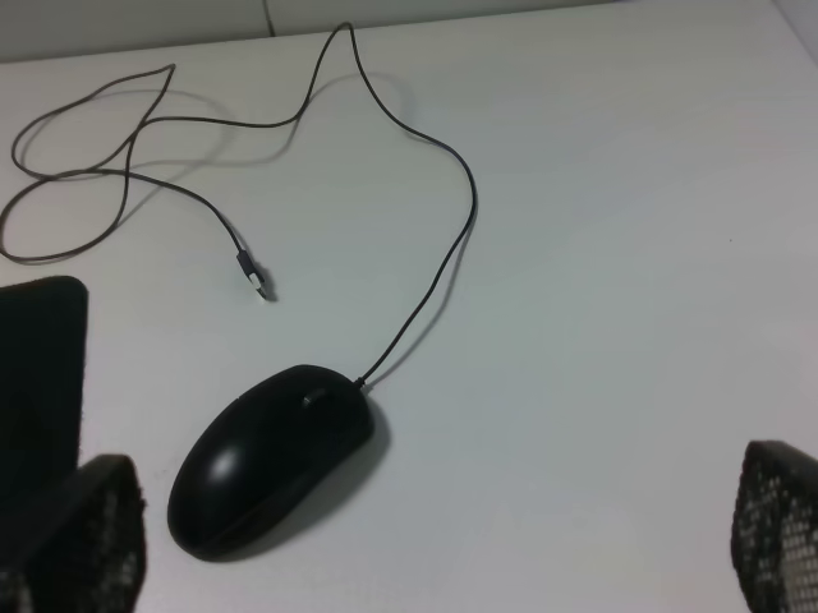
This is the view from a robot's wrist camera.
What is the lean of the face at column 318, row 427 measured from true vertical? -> 62 deg
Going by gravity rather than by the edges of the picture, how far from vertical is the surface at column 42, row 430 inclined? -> 88 deg
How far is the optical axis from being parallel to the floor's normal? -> 39 deg
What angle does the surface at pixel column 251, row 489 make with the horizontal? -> 38 deg
